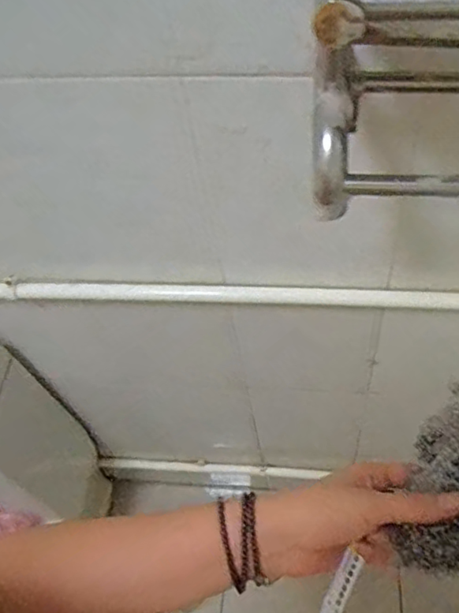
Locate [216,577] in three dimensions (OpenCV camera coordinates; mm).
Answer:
(-7, 178, 385)

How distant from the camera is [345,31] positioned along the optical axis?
286 millimetres

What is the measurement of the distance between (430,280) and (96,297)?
0.406 meters

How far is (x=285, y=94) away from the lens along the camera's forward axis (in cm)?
47.5

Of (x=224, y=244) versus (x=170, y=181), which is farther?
(x=224, y=244)

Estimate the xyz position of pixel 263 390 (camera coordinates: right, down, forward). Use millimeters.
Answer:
(59, 137, 942)

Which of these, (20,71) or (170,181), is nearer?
(20,71)

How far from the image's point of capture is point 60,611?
0.362 meters

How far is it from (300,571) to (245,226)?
34.6 centimetres

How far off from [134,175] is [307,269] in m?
0.222

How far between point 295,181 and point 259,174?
0.038m

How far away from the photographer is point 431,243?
0.603 metres

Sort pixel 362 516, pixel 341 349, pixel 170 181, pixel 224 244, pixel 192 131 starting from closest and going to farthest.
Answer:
pixel 362 516
pixel 192 131
pixel 170 181
pixel 224 244
pixel 341 349

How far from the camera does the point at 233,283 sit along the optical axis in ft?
2.247

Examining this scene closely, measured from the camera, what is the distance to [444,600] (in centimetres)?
120.6

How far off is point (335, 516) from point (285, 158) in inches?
12.64

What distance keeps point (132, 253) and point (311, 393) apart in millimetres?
411

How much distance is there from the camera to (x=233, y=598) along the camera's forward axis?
51.15 inches

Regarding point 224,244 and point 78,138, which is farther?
point 224,244

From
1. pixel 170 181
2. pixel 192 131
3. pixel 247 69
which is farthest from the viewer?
pixel 170 181

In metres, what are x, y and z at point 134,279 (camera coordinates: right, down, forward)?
(-0.114, -0.034, 0.698)

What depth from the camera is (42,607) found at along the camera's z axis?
0.359 meters

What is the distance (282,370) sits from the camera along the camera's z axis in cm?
91.2
